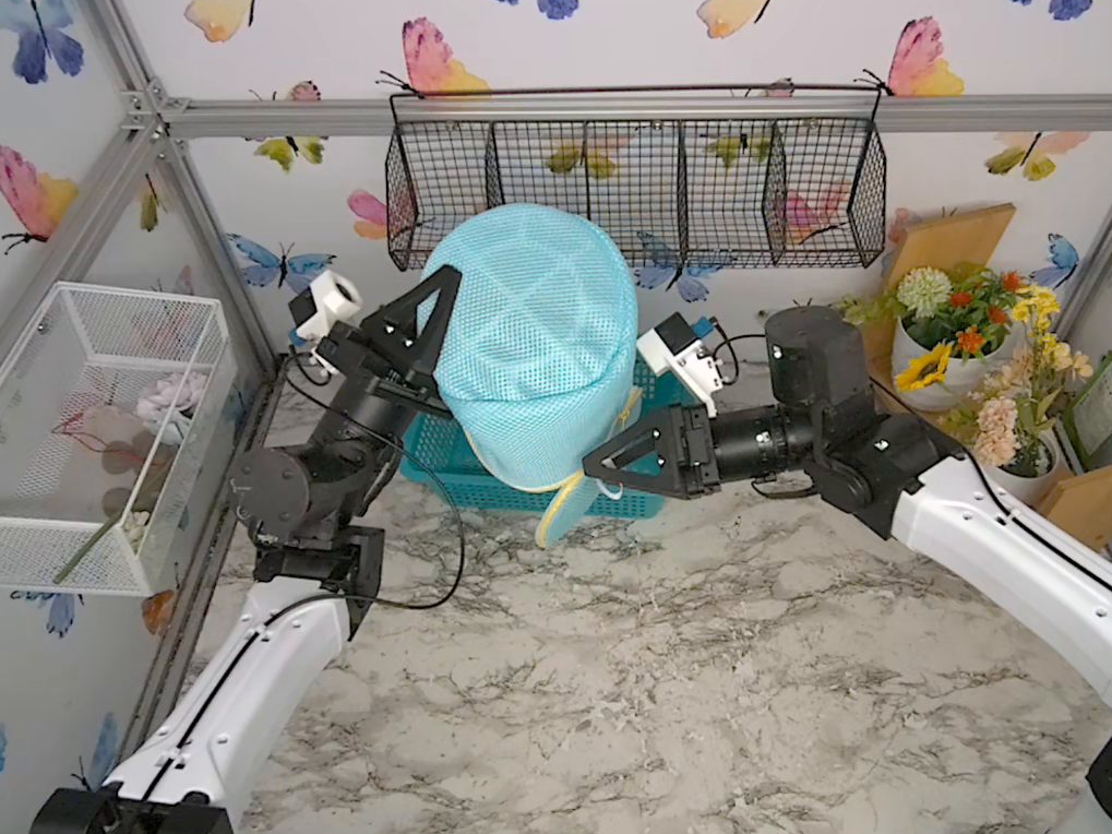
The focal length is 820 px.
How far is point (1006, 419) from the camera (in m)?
0.871
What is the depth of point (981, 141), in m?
1.009
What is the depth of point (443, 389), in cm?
59.0
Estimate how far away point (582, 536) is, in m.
1.042
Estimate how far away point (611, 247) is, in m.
0.606
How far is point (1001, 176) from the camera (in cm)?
104.5
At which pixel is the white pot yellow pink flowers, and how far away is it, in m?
(1007, 415), 0.870 m
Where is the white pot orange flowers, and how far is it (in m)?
(949, 325), 0.992 m
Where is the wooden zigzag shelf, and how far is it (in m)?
(967, 240), 0.999 m
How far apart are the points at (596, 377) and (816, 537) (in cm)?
55.2
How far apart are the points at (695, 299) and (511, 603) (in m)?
0.501
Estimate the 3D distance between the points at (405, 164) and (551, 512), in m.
0.514
